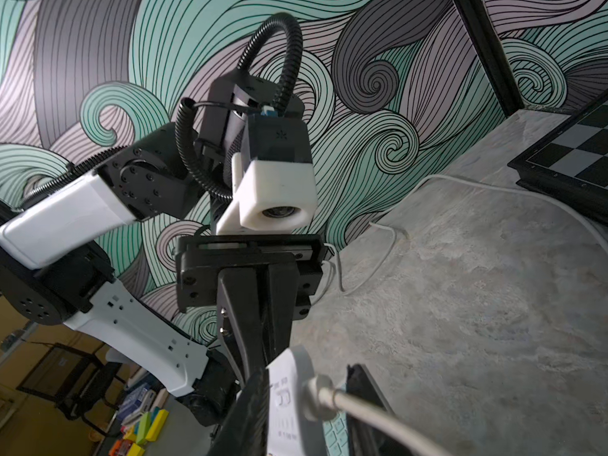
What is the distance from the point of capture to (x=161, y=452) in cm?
66.1

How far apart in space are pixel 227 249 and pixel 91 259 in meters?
0.330

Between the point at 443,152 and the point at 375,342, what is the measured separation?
46.7cm

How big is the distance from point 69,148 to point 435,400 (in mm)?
810

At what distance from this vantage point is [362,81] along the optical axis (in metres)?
0.605

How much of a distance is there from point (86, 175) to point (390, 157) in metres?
0.603

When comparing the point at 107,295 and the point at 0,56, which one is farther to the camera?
the point at 0,56

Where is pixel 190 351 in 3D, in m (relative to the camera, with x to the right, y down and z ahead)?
(-0.188, 0.191, 0.475)

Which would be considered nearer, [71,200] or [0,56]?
[71,200]

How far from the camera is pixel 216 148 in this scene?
0.732 feet

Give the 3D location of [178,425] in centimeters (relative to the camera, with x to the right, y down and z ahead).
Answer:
(-30.0, 43.9, 68.9)

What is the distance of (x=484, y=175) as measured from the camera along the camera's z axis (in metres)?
0.544

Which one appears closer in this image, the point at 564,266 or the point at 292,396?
the point at 292,396

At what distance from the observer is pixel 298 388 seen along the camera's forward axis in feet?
0.314

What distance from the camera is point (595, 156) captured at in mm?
370

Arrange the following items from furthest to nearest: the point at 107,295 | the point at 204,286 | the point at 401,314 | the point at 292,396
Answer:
the point at 401,314, the point at 107,295, the point at 204,286, the point at 292,396

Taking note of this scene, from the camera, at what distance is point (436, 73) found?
609 millimetres

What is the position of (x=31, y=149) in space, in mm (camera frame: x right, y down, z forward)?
(-595, -161, 609)

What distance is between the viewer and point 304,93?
23.90 inches

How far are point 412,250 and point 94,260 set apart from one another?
0.525 metres

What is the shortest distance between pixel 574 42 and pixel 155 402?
3.786ft

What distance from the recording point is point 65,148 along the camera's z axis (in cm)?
61.5

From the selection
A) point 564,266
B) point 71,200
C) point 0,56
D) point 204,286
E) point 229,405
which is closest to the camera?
point 204,286
